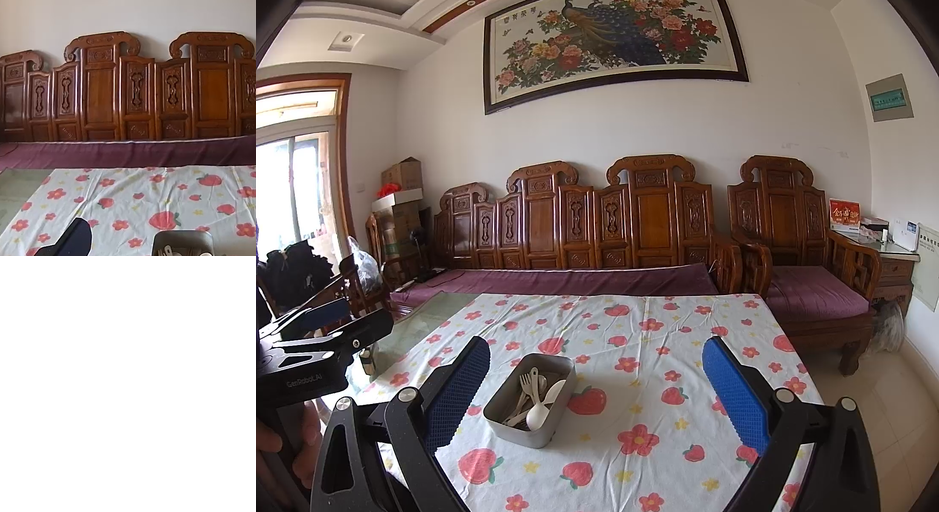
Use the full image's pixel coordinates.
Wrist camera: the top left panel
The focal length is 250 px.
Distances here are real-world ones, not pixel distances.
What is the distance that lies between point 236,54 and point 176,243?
1.260m

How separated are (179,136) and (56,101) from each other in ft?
2.791

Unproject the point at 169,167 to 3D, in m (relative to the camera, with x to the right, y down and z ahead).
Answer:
(0.187, 0.180, 1.143)

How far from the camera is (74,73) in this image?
64.62 inches

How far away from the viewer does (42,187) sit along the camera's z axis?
85.4 centimetres

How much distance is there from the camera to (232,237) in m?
0.513

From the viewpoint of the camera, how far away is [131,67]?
61.02 inches

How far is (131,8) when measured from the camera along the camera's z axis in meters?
1.505

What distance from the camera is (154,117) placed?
5.014ft

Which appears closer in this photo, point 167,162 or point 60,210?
point 60,210

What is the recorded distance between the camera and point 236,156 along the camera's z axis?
1.147 meters

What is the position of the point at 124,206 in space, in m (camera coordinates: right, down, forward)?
(-0.016, 0.223, 0.700)

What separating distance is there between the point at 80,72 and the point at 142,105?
1.559ft

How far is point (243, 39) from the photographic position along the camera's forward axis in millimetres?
1357

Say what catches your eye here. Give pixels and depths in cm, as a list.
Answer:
- tablecloth (235, 197): 66.4 cm

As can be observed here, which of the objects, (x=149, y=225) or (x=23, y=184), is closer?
(x=149, y=225)

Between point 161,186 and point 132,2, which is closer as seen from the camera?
point 161,186

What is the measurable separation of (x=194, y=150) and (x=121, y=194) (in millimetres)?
649
